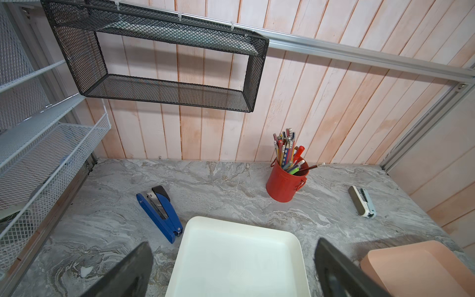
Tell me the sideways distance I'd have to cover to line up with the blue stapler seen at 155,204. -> left: 19.4 centimetres
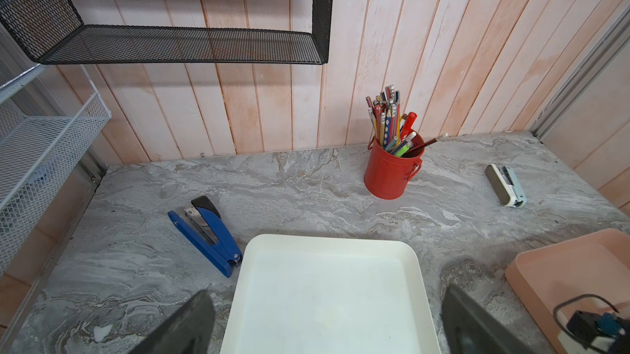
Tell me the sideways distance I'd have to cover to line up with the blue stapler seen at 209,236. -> left: 19.0 centimetres
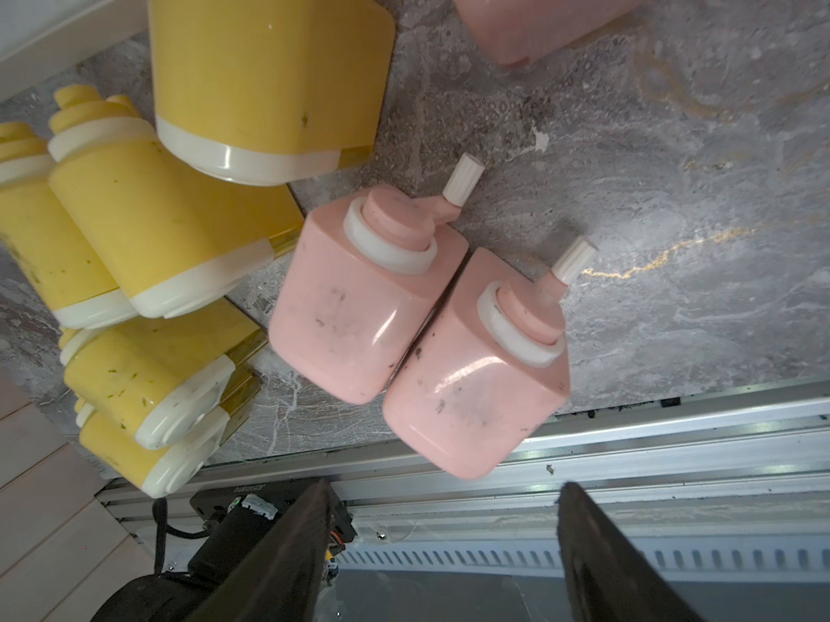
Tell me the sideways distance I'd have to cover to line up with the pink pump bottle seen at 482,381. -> right: 1.1 centimetres
